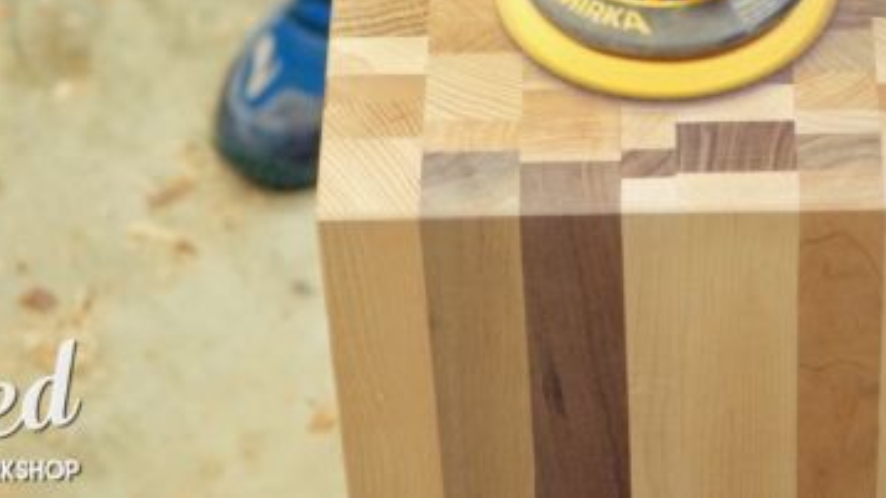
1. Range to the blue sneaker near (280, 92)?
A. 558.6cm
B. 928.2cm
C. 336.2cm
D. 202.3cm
D.
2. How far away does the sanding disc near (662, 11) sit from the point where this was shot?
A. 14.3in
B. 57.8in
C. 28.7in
B.
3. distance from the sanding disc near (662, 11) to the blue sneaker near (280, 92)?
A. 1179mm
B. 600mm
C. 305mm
B.
